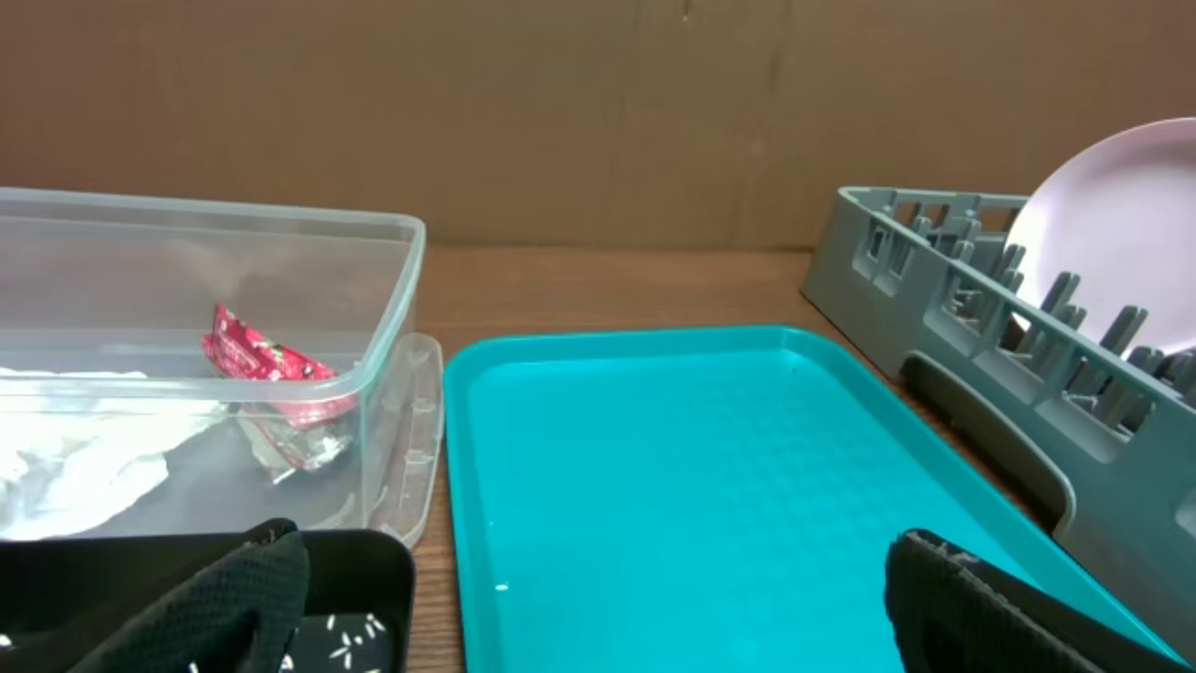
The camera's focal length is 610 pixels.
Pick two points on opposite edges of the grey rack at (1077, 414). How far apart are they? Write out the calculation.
Physical span ≈ 13.4 cm
Edge pixels: (990, 452), (1131, 307)
Span in pixels = √((1131 - 990)² + (452 - 307)²) = 202 px
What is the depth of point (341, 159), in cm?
54.7
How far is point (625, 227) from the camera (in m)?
0.629
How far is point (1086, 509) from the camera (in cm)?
32.8
